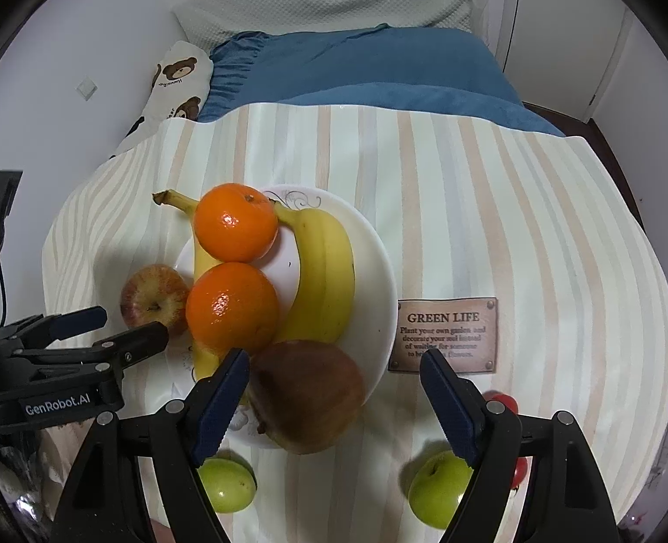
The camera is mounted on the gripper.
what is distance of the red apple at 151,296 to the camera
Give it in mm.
160 mm

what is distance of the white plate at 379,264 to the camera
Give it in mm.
173 mm

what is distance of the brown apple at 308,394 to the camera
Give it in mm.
118 mm

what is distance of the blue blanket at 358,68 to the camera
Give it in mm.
738 mm

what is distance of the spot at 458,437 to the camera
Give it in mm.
67 mm

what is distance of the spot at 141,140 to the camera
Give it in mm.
738 mm

